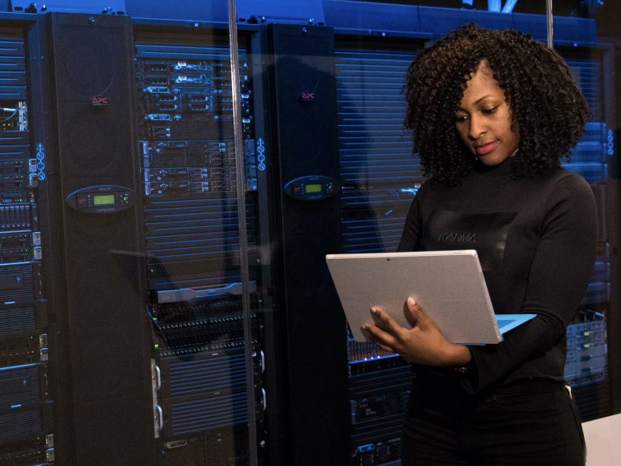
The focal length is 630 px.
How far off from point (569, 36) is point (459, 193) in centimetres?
191

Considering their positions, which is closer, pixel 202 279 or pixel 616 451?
pixel 202 279

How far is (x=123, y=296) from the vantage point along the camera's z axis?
2095mm

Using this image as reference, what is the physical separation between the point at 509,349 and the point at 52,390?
151cm

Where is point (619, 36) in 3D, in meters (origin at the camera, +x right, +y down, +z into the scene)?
(1.46, -0.93, 3.00)

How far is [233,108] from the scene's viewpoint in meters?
2.25

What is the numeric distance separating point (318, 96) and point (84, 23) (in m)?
0.85

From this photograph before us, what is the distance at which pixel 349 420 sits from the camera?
8.01 feet

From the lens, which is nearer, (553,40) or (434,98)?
(434,98)

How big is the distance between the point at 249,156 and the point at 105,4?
0.70 meters

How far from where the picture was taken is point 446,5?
8.65ft

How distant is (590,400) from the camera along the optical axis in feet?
9.68

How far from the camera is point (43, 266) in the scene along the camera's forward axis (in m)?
2.02

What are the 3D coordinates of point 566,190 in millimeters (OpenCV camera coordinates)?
(491, -82, 1213)

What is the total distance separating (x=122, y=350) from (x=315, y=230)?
0.82 metres

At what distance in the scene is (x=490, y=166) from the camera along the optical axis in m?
1.36

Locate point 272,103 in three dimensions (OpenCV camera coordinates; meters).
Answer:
(-0.14, -0.48, 2.31)

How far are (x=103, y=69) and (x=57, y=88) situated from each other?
16 cm

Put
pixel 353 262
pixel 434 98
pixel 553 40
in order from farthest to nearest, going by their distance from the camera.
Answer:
pixel 553 40 → pixel 434 98 → pixel 353 262

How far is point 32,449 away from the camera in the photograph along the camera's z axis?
2.00m

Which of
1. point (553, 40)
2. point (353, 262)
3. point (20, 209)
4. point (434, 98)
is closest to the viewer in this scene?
point (353, 262)

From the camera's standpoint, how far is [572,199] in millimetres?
1201

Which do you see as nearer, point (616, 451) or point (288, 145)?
point (288, 145)
